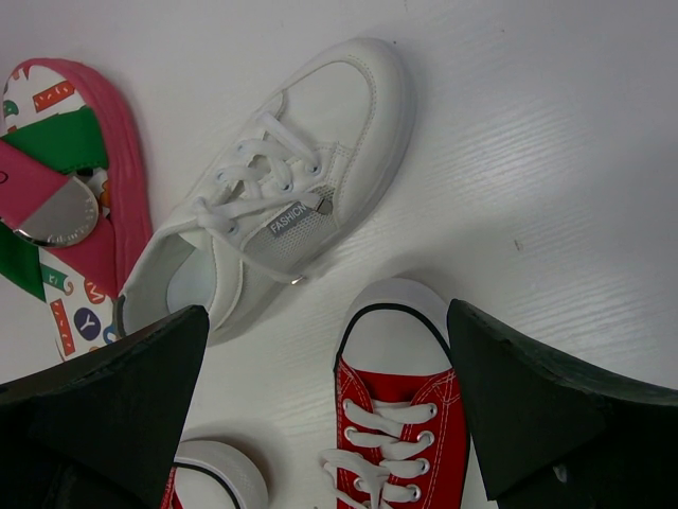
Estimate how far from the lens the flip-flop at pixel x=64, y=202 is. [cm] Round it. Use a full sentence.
Seen from the camera, the flip-flop at pixel x=64, y=202 lies at a depth of 28 cm.

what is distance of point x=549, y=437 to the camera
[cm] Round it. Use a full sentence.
The camera is separated from point x=549, y=437 by 8 cm.

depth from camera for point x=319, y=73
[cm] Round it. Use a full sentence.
From the viewpoint of this photo, point x=319, y=73 is 24 cm away.

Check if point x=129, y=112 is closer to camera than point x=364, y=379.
no

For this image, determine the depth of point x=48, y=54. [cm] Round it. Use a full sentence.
By my estimate, point x=48, y=54 is 35 cm from the camera.

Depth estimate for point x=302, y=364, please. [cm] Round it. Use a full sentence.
The image puts point x=302, y=364 at a depth of 31 cm.

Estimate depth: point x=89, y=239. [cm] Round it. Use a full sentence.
From the lens, point x=89, y=239 is about 29 cm away.

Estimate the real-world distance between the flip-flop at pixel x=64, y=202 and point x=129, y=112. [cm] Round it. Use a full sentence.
The direct distance between the flip-flop at pixel x=64, y=202 and point x=129, y=112 works out to 9 cm.

